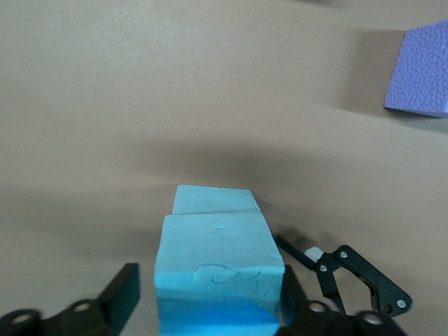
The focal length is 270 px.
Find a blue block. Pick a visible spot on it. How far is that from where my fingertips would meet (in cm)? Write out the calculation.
Where the fingertips would meet: pixel (209, 273), depth: about 16.4 cm
Blue block: pixel (418, 83), depth: about 18.9 cm
Ahead = object depth - fingertip depth = 18.9 - 16.4 = 2.5 cm
Right of the fingertips: about 14.6 cm
Down from the fingertips: about -12.4 cm
Total distance = sqrt(ahead^2 + right^2 + down^2) = sqrt(2.5^2 + 14.6^2 + (-12.4)^2) = 19.3 cm
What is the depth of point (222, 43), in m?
0.200
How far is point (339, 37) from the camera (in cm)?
20.5
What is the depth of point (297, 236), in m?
0.251
